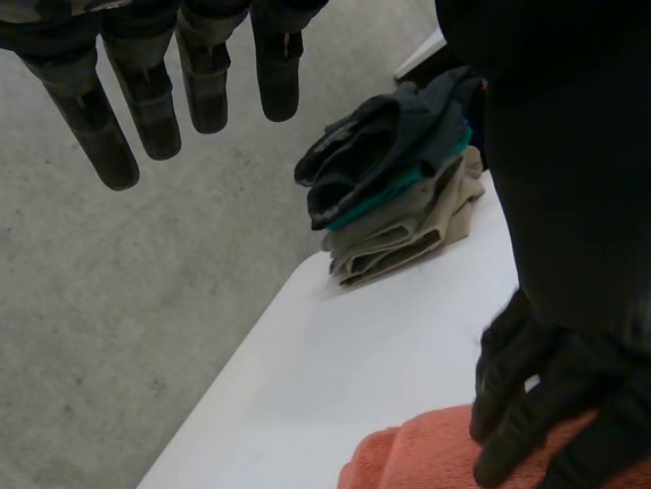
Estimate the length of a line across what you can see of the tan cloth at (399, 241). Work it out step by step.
True span ≈ 25.1 cm
Edges: (344, 284), (479, 182)
Span in the image = sqrt((479 - 344)^2 + (284 - 182)^2) = 169 px
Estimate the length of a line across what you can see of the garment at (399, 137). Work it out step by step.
True span ≈ 22.7 cm
Edges: (302, 184), (466, 106)
Span in the image = sqrt((466 - 302)^2 + (184 - 106)^2) = 182 px
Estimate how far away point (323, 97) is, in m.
1.285
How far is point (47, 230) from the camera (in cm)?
67.0
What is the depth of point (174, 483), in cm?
57.7
